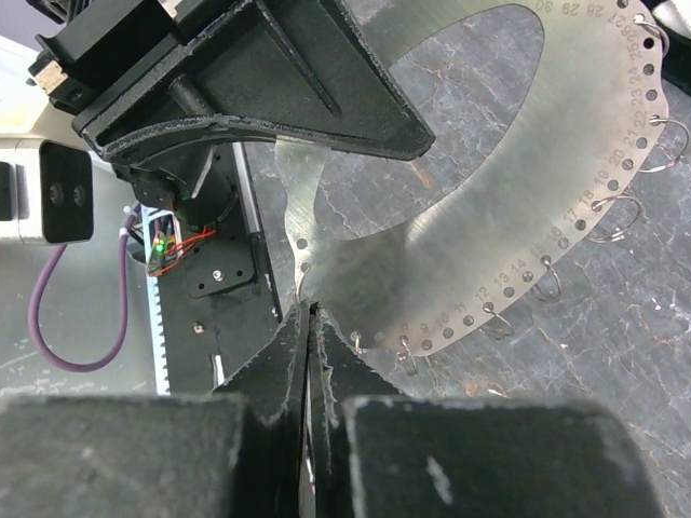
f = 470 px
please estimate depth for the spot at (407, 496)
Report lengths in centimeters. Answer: 2.9 cm.
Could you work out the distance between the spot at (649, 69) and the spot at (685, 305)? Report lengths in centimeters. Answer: 25.3 cm.
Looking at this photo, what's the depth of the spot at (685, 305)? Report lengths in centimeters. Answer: 36.3 cm.
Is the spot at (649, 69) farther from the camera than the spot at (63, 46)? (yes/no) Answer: Yes.
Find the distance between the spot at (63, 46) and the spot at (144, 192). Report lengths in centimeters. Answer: 24.5 cm.
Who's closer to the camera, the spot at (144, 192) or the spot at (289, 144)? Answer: The spot at (289, 144).
